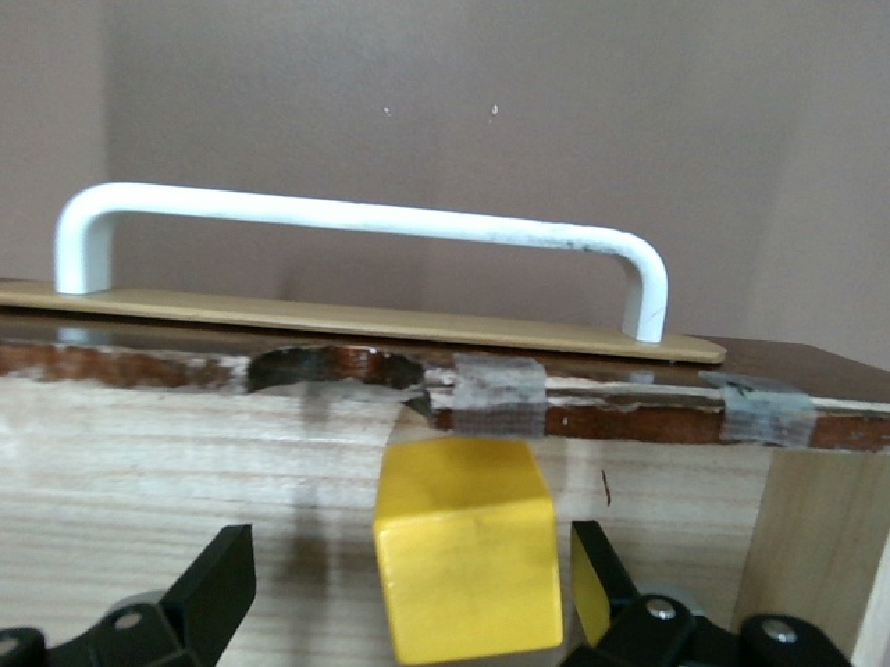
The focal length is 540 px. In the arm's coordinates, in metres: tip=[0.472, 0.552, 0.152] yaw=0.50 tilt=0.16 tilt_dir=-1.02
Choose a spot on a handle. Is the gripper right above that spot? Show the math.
Handle: at (85, 229)
Spot straight below the gripper: (413, 531)
Gap right in the image ~ -0.082 m
Gap up in the image ~ 0.092 m
Image right, in the arm's axes = (cos(yaw), sin(yaw)) = (cos(0.50), sin(0.50)) = (0.878, 0.479)
Image up, in the arm's axes = (-sin(yaw), cos(yaw)) = (-0.479, 0.878)
Move = gap right * image right + gap up * image up = -0.082 * (0.878, 0.479) + 0.092 * (-0.479, 0.878) = (-0.116, 0.041) m
Target = tip + move = (0.472, 0.552) + (-0.116, 0.041) = (0.356, 0.593) m
Distance to move = sqrt((-0.116)**2 + 0.041**2) = 0.123 m
Lined up (within 0.02 m)? 0.123 >= 0.02, so no
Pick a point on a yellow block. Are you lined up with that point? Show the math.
Yellow block: at (465, 520)
Spot straight below the gripper: (413, 531)
Gap right in the image ~ 0.015 m
Gap up in the image ~ 0.017 m
Image right, in the arm's axes = (cos(yaw), sin(yaw)) = (cos(0.50), sin(0.50)) = (0.878, 0.479)
Image up, in the arm's axes = (-sin(yaw), cos(yaw)) = (-0.479, 0.878)
Move = gap right * image right + gap up * image up = 0.015 * (0.878, 0.479) + 0.017 * (-0.479, 0.878) = (0.005, 0.022) m
Target = tip + move = (0.472, 0.552) + (0.005, 0.022) = (0.477, 0.574) m
Distance to move = sqrt(0.005**2 + 0.022**2) = 0.023 m
Lined up (within 0.02 m)? 0.023 >= 0.02, so no
